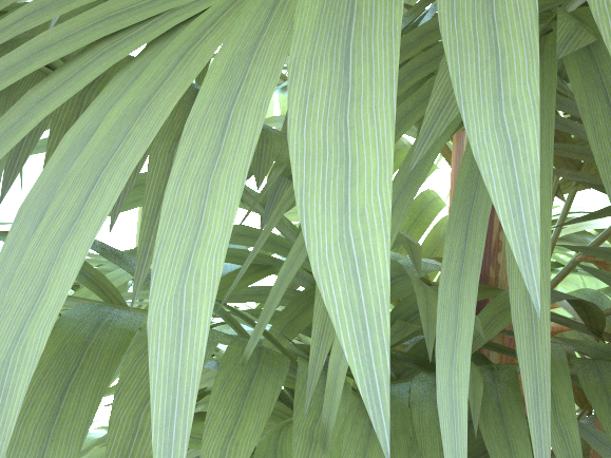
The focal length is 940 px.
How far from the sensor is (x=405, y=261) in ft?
1.17

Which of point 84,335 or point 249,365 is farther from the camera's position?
point 249,365

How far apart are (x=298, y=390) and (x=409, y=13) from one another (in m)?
0.12

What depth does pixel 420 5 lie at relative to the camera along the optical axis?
0.89 feet

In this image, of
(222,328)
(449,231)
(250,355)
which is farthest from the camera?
(222,328)

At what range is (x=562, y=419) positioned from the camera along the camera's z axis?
0.88 feet

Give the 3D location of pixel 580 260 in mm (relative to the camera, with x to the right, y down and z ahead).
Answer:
(115, 13, 385)

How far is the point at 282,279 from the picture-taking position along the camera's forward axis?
0.23 metres

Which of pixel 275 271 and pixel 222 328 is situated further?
pixel 222 328

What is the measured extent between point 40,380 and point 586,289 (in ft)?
1.37

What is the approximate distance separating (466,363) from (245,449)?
0.18 ft

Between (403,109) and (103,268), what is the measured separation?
19 cm

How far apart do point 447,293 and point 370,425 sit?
0.07 meters

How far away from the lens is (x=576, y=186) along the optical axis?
434mm

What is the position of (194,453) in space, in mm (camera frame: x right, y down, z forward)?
(-49, 100, 417)

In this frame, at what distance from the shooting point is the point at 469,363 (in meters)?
0.20

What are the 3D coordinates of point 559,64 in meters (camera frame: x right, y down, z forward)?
(0.08, -0.05, 0.28)

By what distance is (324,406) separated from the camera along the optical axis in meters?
0.22

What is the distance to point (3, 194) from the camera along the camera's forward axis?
221mm

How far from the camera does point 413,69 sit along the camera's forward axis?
0.24m

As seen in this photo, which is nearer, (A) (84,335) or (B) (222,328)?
(A) (84,335)

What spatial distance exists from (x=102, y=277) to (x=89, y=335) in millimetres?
45

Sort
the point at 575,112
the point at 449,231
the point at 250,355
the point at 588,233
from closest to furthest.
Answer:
1. the point at 449,231
2. the point at 250,355
3. the point at 575,112
4. the point at 588,233
